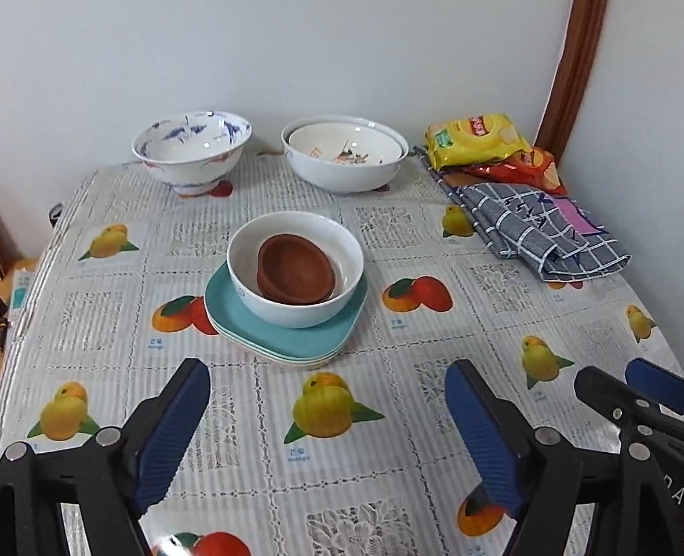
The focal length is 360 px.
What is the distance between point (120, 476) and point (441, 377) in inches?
12.10

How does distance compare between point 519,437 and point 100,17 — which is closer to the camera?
point 519,437

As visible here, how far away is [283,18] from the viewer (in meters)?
0.453

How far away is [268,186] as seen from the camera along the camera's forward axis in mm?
514

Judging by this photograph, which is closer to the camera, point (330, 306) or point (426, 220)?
point (330, 306)

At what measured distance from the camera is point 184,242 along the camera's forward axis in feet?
1.350

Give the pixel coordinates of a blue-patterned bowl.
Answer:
(192,153)

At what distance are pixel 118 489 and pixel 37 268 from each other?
18.10 inches

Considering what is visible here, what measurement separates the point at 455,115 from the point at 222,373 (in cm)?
64.2

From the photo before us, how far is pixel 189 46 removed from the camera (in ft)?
1.453

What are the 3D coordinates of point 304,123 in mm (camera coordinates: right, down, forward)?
(-61, -258, 556)

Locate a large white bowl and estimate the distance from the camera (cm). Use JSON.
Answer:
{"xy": [345, 171], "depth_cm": 45.8}

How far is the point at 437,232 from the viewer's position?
48.9cm

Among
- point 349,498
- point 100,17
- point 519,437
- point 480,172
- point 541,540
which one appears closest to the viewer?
point 541,540

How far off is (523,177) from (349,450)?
547 millimetres

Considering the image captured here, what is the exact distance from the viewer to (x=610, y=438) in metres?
0.281

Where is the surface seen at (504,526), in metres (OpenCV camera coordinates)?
(0.139, 0.209, 0.224)

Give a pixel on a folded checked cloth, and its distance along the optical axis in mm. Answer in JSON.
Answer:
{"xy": [537, 232], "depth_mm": 415}

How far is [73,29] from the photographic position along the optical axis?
0.343 metres

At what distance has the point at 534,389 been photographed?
0.323 metres
